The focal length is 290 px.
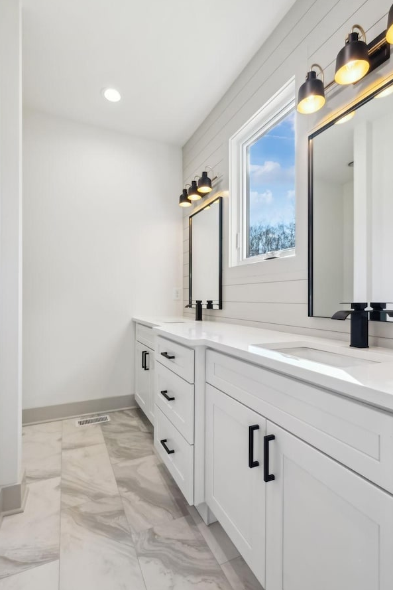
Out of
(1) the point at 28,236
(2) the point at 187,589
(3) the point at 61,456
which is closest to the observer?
(2) the point at 187,589

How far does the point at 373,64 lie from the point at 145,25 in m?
1.33

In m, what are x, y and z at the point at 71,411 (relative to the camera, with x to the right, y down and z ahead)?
(-1.09, 1.02, 2.54)

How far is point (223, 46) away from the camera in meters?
1.86

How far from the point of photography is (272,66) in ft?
5.69

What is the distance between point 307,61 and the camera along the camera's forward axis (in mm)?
1479

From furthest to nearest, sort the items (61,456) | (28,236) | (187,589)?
(28,236) → (61,456) → (187,589)

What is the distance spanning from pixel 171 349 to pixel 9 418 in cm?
86

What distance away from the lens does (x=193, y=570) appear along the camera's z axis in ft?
3.62

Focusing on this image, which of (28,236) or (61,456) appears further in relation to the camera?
(28,236)

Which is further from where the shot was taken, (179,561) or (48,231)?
(48,231)

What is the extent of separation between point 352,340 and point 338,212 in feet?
1.85

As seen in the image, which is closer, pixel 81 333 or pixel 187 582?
pixel 187 582

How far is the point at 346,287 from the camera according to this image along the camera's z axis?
1.25 metres

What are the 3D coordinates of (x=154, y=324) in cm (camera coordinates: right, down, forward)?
(-30, 21, 209)

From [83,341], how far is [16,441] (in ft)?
4.00

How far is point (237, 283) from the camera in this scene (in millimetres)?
2084

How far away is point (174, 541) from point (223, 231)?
6.17 feet

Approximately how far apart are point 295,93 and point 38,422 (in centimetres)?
294

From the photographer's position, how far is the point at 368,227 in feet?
3.80

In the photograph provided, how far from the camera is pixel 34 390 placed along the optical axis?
7.96 feet

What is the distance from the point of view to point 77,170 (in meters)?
2.61

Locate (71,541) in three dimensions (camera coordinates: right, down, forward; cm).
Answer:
(-54, 106, 124)
